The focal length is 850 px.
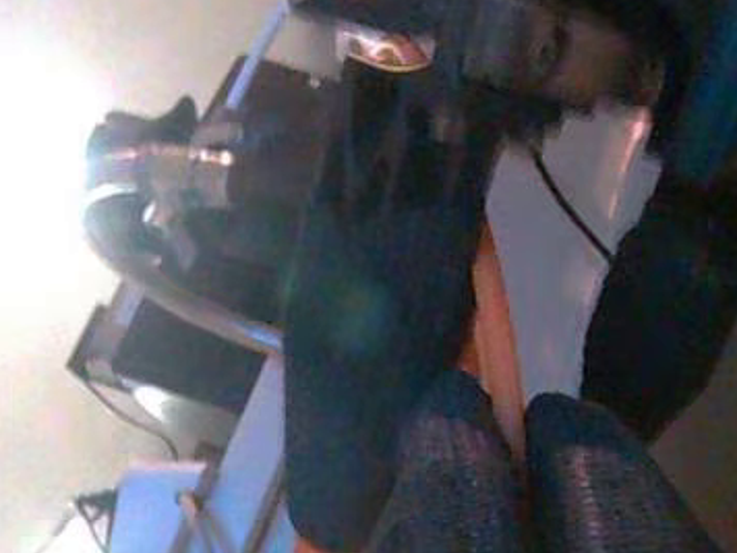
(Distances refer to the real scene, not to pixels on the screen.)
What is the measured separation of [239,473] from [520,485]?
49.2cm

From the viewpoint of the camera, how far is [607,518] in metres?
0.065

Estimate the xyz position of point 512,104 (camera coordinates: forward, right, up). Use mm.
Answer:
(123, 21, 25)

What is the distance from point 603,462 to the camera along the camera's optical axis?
71 millimetres

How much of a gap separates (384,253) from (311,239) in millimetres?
16

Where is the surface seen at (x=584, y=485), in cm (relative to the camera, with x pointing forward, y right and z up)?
(6.9, 1.9, -1.8)

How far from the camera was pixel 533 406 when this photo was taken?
0.089 meters

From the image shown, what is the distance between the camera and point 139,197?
394 millimetres

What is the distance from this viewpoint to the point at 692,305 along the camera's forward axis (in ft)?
0.472

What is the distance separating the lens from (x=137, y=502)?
20.65 inches

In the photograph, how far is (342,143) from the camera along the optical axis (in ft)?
0.464

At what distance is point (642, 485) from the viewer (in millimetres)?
68

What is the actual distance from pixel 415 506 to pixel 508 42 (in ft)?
0.235

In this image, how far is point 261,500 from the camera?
0.544 metres

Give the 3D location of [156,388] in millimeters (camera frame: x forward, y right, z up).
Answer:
(712, -176, -95)

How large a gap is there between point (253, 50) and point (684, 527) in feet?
1.276
